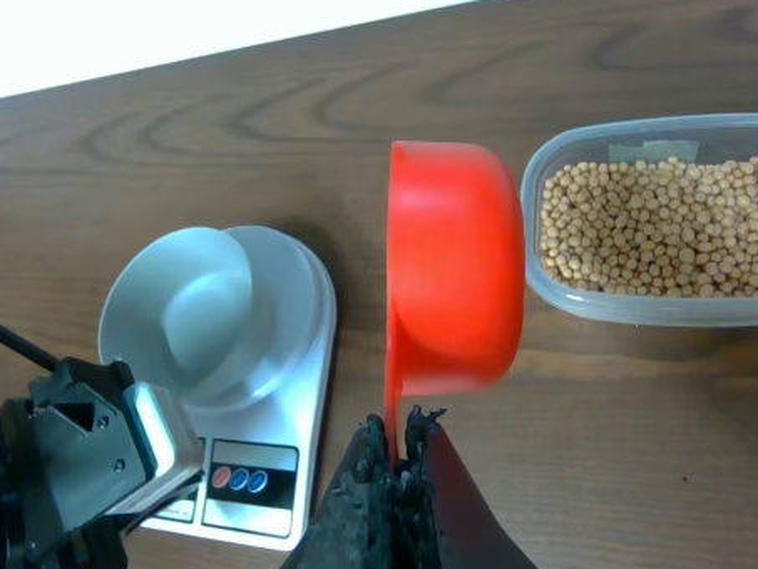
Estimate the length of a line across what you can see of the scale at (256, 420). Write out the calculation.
Physical span ≈ 20.4 cm
Edges: (220, 539), (303, 244)
Apparent span = √((303 − 220)² + (539 − 244)²) = 306 px
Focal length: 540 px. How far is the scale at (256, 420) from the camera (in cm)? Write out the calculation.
Depth = focal length × physical span / apparent span = 540 × 20.4 / 306 = 36.0 cm
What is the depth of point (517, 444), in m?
0.33
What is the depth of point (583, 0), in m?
0.46
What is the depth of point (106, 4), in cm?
53.8
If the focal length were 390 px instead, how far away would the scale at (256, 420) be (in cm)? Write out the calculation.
Depth = focal length × physical span / apparent span = 390 × 20.4 / 306 = 26.0 cm
